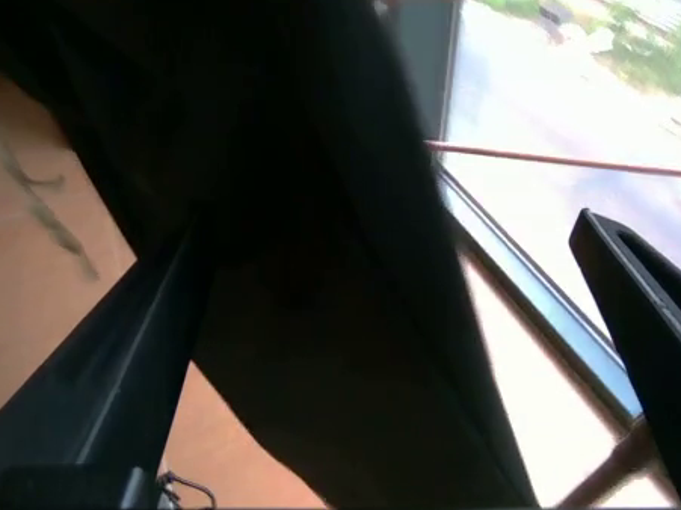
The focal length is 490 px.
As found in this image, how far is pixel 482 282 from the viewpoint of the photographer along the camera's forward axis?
130.4 centimetres

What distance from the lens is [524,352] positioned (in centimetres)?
115.1

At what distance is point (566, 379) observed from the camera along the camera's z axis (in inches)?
43.27

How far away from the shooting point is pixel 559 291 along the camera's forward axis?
47.14 inches

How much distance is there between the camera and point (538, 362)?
3.712 feet

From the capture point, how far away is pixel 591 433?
102.2 cm

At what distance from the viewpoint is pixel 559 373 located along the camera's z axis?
1111mm
